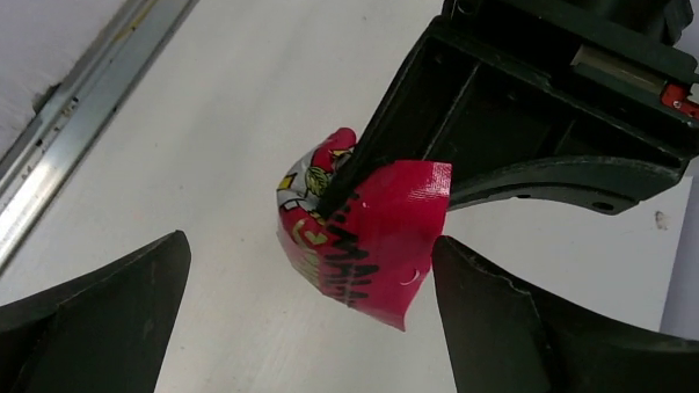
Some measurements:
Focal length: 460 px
How far should the hand move laterally to line up with the wrapper? Answer in a sentence.
=> Centering the tool tip on the wrapper calls for a sideways translation of 2 centimeters to the right.
Need depth of the wrapper from the camera. Answer in a sentence.
=> Along the camera's viewing axis, the wrapper is 15 centimeters out.
